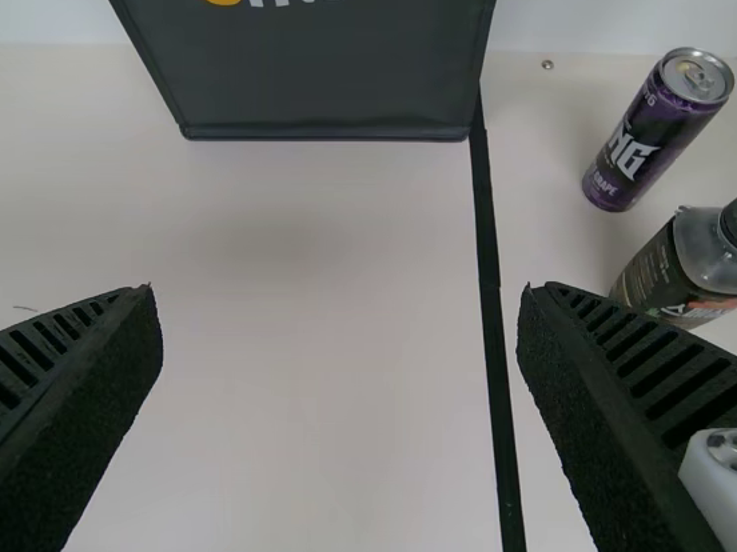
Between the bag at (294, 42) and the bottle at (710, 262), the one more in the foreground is the bottle.
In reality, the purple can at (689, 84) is 5.3 centimetres wide.
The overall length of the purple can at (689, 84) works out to 15.5 centimetres.
